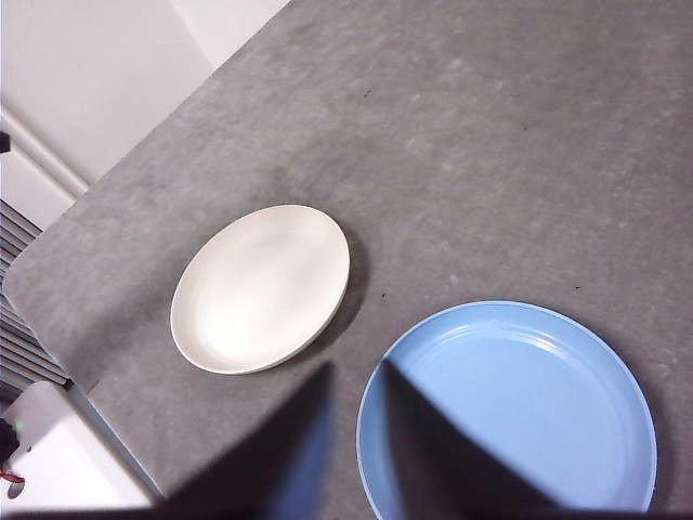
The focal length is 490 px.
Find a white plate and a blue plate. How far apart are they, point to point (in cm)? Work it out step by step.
White plate: pixel (263, 286), depth ≈ 51.6 cm
Blue plate: pixel (533, 387), depth ≈ 36.5 cm
Difference across the image ≈ 23.9 cm
Depth difference = 51.6 − 36.5 = 15.1 cm
Total distance = √(difference across the image² + depth difference²) = √(23.9² + 15.1²) = 28.3 cm
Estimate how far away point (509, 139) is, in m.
0.515
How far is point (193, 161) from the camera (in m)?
0.702
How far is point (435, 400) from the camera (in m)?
0.382
